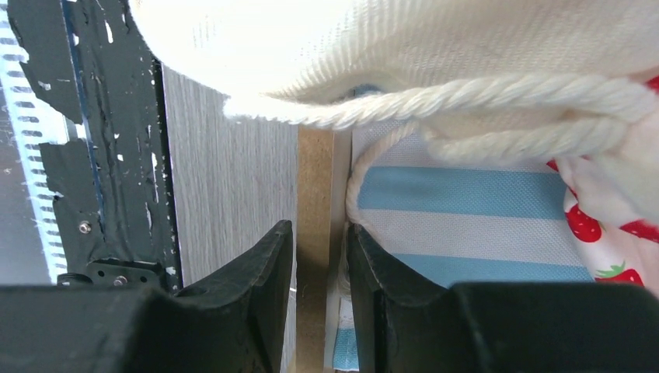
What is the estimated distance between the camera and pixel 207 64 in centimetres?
8.3

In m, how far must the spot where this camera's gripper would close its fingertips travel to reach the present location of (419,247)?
0.097

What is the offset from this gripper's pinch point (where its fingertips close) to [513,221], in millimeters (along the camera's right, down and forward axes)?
(119, 1, 57)

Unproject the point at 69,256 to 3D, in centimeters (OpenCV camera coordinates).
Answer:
(-22.7, 5.9, 29.5)

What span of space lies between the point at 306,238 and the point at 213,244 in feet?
0.575

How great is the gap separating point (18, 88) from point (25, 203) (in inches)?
3.83

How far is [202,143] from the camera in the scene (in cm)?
24.5

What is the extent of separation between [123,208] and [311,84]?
0.251 m

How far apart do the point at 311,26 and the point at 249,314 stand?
6.3 cm

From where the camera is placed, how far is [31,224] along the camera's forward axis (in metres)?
0.292

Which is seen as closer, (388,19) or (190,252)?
(388,19)

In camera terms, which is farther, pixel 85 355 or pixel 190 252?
pixel 190 252

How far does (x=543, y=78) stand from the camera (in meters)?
0.080

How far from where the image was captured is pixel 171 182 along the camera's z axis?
259 millimetres

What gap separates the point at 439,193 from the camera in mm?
208

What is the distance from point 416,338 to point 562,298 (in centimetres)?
2.2

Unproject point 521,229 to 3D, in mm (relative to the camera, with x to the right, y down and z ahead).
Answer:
(122, 24, 207)

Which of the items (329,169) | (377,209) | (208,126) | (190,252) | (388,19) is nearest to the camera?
(388,19)

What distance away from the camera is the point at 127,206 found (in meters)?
0.272

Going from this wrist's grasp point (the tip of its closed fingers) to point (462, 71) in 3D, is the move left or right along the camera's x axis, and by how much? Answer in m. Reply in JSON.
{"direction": "right", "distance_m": 0.037}

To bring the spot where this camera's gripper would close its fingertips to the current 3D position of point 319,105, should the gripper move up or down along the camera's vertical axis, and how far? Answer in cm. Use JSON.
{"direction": "up", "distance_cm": 4.1}

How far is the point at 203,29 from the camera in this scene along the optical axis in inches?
2.99

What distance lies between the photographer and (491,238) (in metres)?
0.212

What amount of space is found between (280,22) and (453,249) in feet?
0.610

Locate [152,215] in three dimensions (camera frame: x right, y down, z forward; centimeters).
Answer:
(-14.0, 2.0, 27.2)

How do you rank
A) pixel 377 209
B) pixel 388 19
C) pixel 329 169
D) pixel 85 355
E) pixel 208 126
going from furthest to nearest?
pixel 208 126
pixel 377 209
pixel 329 169
pixel 388 19
pixel 85 355

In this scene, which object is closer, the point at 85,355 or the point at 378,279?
the point at 85,355
